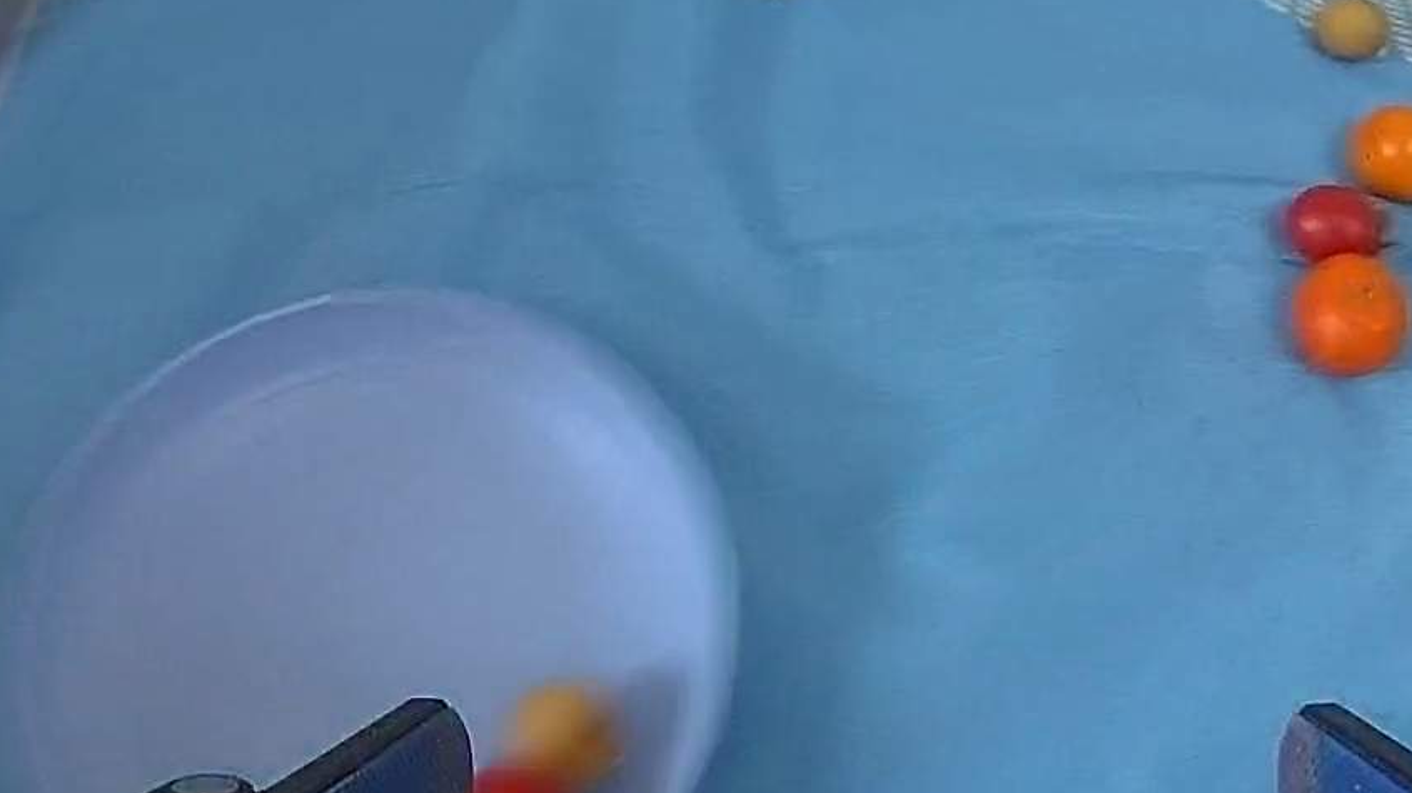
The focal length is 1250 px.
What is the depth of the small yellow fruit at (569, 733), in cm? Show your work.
Real span ~ 2.7 cm
Edges: (512, 709), (619, 754)
Span in the image = sqrt((619 - 512)**2 + (754 - 709)**2) = 116 px
Distance from the camera = focal length * real span / span in the image = 1250 * 2.7 / 116 = 29.1 cm
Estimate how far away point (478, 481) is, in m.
0.322
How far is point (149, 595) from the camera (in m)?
0.292
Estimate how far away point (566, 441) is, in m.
0.326
